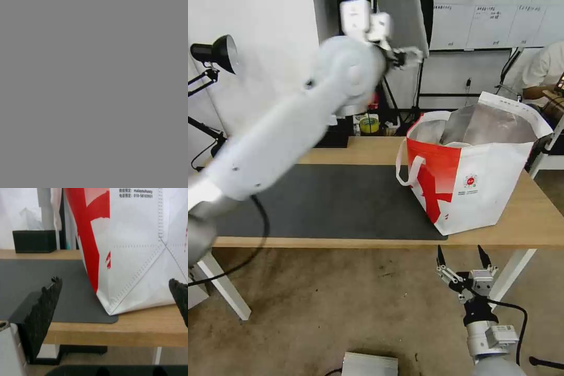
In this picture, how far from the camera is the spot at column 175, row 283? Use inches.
4.3 inches.
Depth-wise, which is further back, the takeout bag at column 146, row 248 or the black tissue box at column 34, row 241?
The black tissue box.
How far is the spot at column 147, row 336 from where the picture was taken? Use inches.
7.3 inches.
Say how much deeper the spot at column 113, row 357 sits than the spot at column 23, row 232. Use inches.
16.6 inches.
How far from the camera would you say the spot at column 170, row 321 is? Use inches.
7.9 inches.
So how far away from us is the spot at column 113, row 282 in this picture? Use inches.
8.5 inches.
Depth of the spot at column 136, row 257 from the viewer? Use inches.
8.1 inches.
